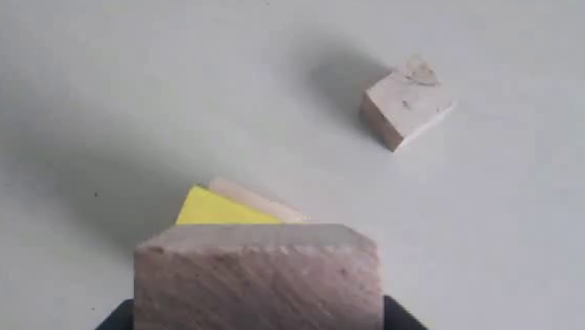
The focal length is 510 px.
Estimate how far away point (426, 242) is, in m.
0.340
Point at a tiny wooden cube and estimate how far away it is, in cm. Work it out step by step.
Pixel: (408, 101)
Opposite edges: (372, 127), (437, 80)
Apparent size = sqrt((437 - 372)^2 + (127 - 80)^2) = 80 px
Real size: about 5.1 cm
Distance = focal length * real size / apparent size = 510 * 5.1 / 80 = 32.5 cm
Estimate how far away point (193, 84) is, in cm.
37.7
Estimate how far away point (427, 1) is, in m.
0.367
